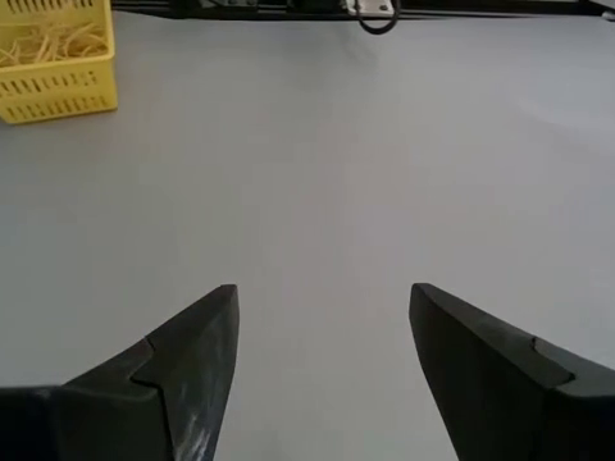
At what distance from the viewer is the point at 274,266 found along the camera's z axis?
267mm

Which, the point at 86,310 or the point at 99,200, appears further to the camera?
the point at 99,200

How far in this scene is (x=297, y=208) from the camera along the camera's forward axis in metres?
0.30

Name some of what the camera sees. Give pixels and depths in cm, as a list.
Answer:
- yellow basket (40, 92): 31.2 cm

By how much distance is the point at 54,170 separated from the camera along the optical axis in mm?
303

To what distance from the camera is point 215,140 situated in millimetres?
333

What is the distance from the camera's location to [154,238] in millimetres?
273

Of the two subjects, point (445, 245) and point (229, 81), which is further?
point (229, 81)

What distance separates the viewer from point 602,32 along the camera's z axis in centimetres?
47.2

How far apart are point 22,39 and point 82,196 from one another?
0.17 meters

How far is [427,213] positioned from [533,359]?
0.24 m

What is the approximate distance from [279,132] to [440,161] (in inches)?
5.11

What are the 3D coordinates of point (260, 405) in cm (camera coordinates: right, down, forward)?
(-2.4, 9.1, 21.5)

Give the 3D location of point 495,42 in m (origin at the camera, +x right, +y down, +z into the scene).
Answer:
(0.196, -0.197, 0.446)

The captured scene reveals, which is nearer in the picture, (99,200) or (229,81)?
(99,200)

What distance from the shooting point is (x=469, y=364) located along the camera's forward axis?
8.0 cm

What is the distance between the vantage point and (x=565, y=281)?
275 mm

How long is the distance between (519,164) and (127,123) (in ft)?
1.05
